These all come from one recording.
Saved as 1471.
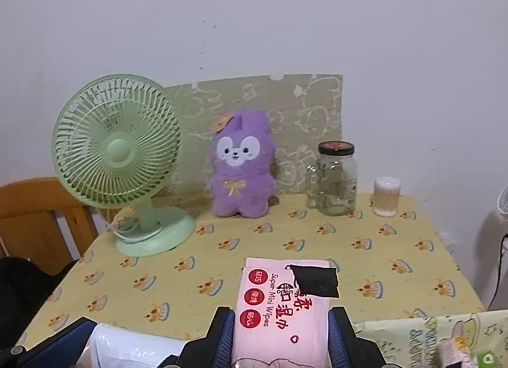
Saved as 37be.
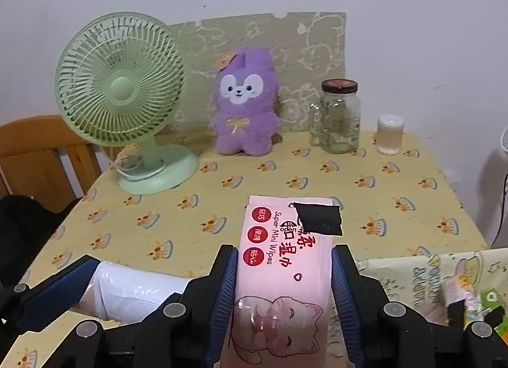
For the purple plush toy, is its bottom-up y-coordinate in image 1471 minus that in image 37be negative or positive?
negative

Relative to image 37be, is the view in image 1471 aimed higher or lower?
higher

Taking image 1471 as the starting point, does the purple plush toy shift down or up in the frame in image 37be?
up

